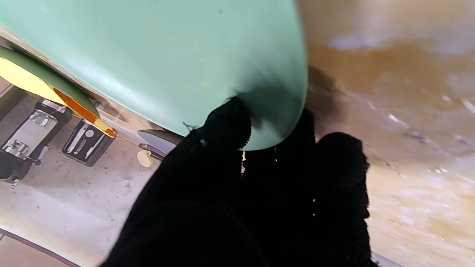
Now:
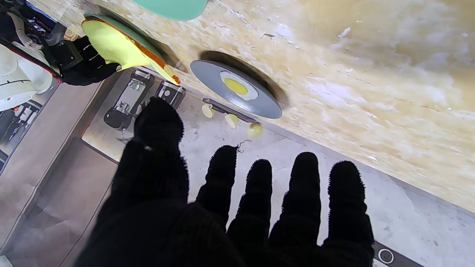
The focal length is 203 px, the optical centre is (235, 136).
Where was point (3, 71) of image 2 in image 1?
out of view
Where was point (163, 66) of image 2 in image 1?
[93, 121]
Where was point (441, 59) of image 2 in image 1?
[427, 213]
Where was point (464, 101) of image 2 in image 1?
[427, 230]
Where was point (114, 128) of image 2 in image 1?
[1, 180]
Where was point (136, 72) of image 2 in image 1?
[45, 101]
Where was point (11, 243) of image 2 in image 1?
out of view
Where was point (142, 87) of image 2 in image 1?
[52, 123]
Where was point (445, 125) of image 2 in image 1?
[399, 231]
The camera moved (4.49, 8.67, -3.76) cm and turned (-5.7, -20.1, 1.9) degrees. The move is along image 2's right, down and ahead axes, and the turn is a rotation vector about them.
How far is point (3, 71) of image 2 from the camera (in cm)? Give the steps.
In image 1: out of view, so can't triangulate
Estimated depth ≈ 27.8 cm
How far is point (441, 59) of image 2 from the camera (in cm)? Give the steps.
In image 1: (427, 213)
Lens distortion: too large to triangulate
Estimated depth ≈ 12.7 cm
